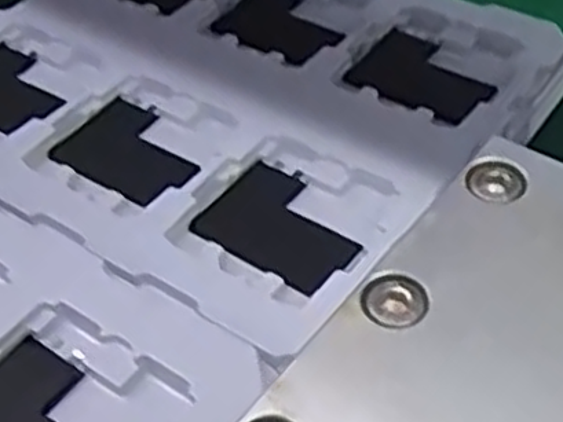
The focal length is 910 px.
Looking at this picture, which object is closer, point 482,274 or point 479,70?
point 482,274

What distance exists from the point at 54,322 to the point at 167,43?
0.779ft

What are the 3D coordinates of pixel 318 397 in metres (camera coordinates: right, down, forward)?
(0.005, 0.025, 0.125)

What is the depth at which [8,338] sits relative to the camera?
35.8 cm

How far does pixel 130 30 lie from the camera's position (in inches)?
21.94

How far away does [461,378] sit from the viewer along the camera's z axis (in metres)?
0.13

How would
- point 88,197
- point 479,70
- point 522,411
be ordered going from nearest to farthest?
point 522,411 < point 88,197 < point 479,70

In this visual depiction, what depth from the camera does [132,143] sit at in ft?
1.64

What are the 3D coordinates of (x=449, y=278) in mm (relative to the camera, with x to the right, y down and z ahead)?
(25, 10, 138)

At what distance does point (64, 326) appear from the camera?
0.36m

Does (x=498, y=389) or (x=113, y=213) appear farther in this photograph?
(x=113, y=213)

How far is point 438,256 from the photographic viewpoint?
14.1 cm

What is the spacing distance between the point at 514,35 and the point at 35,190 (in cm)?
28.4

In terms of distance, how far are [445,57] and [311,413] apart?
43.8 cm

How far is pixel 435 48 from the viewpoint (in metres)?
0.54

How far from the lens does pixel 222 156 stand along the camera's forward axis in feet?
1.52

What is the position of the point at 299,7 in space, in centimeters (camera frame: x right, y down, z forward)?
(1.1, -12.9, 57.2)

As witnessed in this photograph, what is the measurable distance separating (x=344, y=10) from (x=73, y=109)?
0.610 ft

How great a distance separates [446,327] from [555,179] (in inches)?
1.35

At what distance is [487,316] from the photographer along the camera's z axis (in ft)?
0.44

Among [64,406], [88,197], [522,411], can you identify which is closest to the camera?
[522,411]

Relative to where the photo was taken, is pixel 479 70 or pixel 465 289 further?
pixel 479 70

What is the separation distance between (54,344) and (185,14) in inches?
10.50
